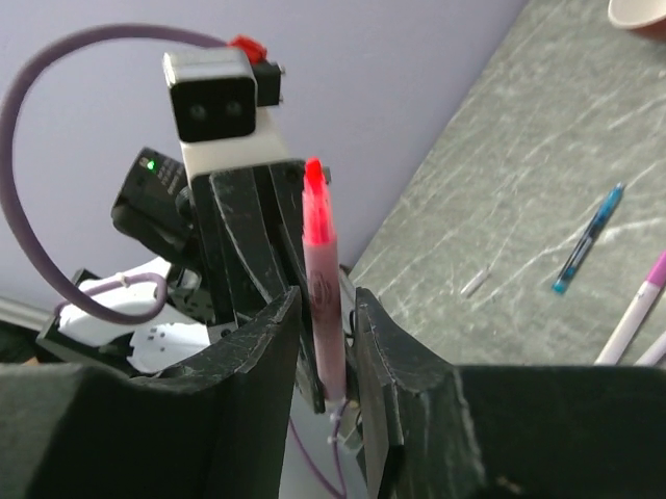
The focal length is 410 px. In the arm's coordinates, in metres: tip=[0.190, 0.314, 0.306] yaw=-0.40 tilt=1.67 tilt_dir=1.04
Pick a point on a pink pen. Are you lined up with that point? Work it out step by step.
Pink pen: at (319, 239)
Where the gripper would land, going straight down: right of the image
Gap right in the image ~ 0.026 m, ignoring height (the point only appears left of the landing spot because of the viewpoint)
Gap up in the image ~ -0.006 m
Image right, in the arm's axes = (cos(yaw), sin(yaw)) = (cos(-0.40), sin(-0.40)) = (0.921, -0.389)
Image up, in the arm's axes = (-sin(yaw), cos(yaw)) = (0.389, 0.921)
Move = gap right * image right + gap up * image up = 0.026 * (0.921, -0.389) + (-0.006) * (0.389, 0.921) = (0.022, -0.016) m
Goal = tip + move = (0.190, 0.314) + (0.022, -0.016) = (0.212, 0.298) m
Distance to move = sqrt(0.022**2 + (-0.016)**2) = 0.027 m
Lined up (within 0.02 m)? 0.027 >= 0.02, so no
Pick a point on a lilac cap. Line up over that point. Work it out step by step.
Lilac cap: at (650, 280)
Where the gripper would land, going straight down: right of the image
Gap right in the image ~ 0.050 m, ignoring height (the point only appears left of the landing spot because of the viewpoint)
Gap up in the image ~ 0.132 m
Image right, in the arm's axes = (cos(yaw), sin(yaw)) = (cos(-0.40), sin(-0.40)) = (0.921, -0.389)
Image up, in the arm's axes = (-sin(yaw), cos(yaw)) = (0.389, 0.921)
Move = gap right * image right + gap up * image up = 0.050 * (0.921, -0.389) + 0.132 * (0.389, 0.921) = (0.097, 0.102) m
Goal = tip + move = (0.190, 0.314) + (0.097, 0.102) = (0.287, 0.416) m
Distance to move = sqrt(0.097**2 + 0.102**2) = 0.141 m
Lined up already (within 0.02 m)? 0.141 >= 0.02, so no
